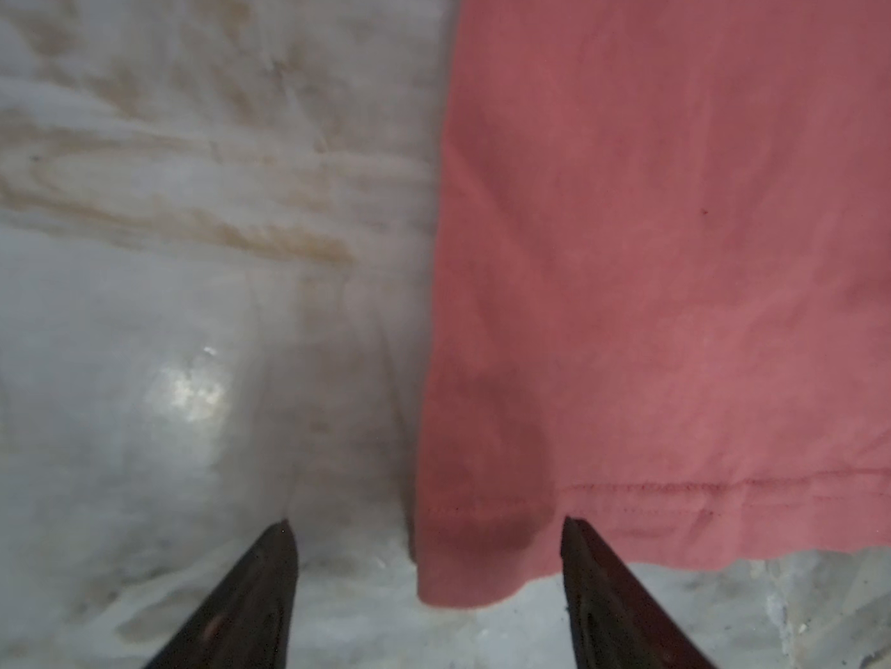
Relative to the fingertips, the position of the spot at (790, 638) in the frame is lower.
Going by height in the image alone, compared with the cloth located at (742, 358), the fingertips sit lower.
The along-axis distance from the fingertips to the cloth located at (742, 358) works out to 32 millimeters.
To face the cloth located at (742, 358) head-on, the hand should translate 82 millimeters right and 26 millimeters up.
